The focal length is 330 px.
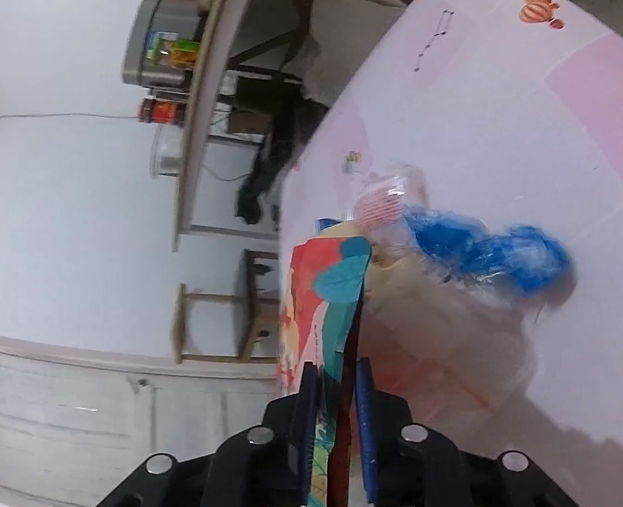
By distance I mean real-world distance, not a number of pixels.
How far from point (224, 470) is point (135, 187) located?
2.061 meters

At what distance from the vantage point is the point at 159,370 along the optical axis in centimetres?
149.8

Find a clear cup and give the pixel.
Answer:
(386,194)

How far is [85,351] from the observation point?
1.296 meters

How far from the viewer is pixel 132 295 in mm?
1498

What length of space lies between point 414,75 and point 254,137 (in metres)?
1.468

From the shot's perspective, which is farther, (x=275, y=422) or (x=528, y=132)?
(x=528, y=132)

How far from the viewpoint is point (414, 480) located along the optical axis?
0.061m

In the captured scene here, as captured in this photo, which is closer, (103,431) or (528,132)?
(528,132)

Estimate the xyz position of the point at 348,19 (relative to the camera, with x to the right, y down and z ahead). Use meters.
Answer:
(0.114, -0.844, 0.968)

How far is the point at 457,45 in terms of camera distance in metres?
0.240

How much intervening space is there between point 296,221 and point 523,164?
460 mm

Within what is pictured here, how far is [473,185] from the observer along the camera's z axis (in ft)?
0.709

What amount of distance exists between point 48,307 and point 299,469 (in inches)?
72.69

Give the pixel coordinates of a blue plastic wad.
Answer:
[488, 248]

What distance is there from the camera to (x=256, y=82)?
168.9 cm

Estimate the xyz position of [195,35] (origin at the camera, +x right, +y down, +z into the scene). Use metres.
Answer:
(-0.258, -0.481, 0.581)

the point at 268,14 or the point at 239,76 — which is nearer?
the point at 268,14

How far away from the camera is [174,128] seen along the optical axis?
1104mm
